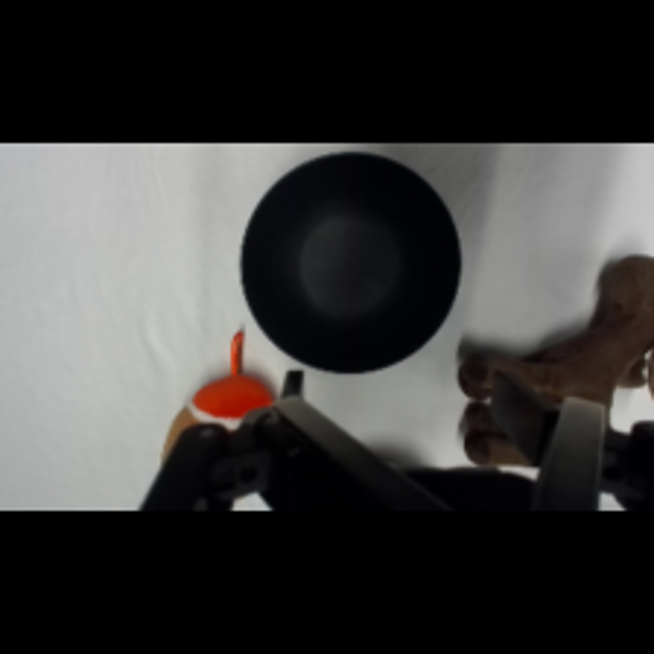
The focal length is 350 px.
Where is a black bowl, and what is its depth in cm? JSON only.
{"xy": [351, 261], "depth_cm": 33.7}
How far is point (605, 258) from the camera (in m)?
0.33
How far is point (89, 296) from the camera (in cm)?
36.6
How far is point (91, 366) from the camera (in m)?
0.38
